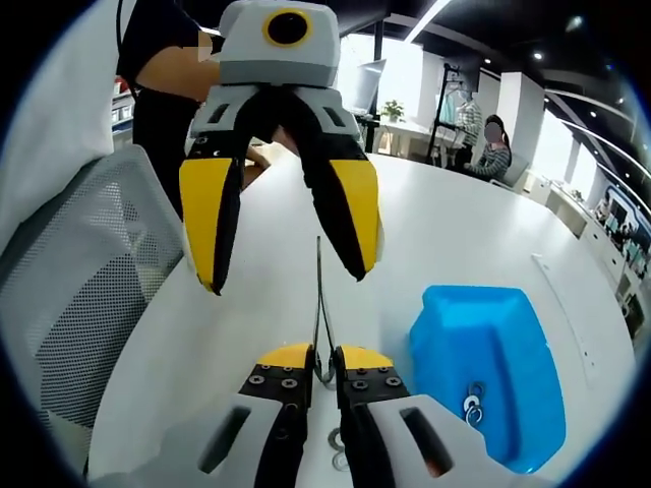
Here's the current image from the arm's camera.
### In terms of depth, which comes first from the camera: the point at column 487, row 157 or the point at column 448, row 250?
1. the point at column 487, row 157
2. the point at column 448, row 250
2

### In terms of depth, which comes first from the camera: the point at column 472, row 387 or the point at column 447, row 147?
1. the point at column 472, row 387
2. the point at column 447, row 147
1

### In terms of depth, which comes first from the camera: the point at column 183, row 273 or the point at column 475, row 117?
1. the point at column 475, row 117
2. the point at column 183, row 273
2

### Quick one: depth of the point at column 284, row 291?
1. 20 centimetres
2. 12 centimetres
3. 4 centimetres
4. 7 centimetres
1

